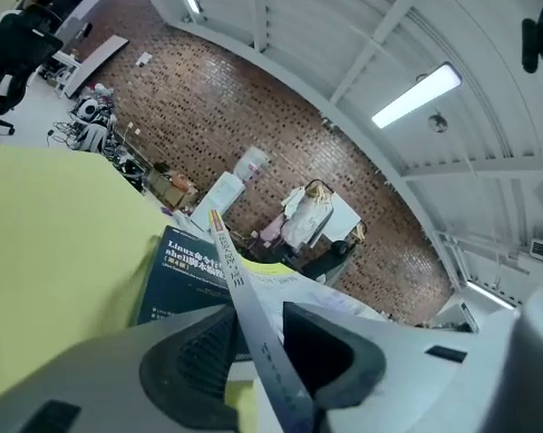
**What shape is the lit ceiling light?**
It's a long, narrow rectangle.

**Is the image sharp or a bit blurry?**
It's a bit blurry, with soft detail.

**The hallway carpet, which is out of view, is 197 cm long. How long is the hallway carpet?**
The hallway carpet is 197 cm long.

**Work out how far pixel (387, 225) is from the camera's viewpoint. Use meters.**
about 2.69 m

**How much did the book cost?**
Can't tell from the photo.

